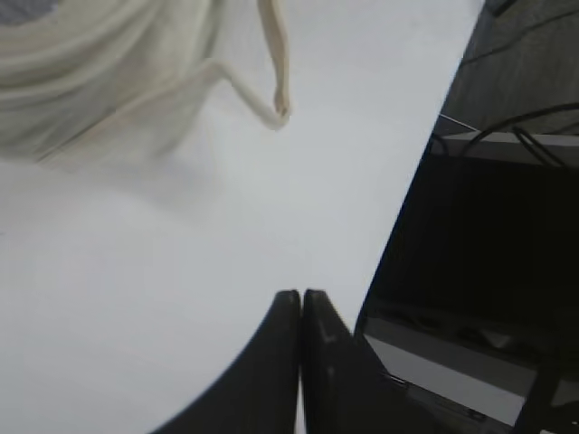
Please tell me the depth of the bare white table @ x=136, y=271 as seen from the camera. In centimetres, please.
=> Somewhere near 24.4 cm.
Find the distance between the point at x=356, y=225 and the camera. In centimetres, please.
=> Looks like 26.0 cm.
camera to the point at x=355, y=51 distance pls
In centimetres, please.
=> About 26.7 cm from the camera.
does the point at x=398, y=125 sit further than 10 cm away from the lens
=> Yes
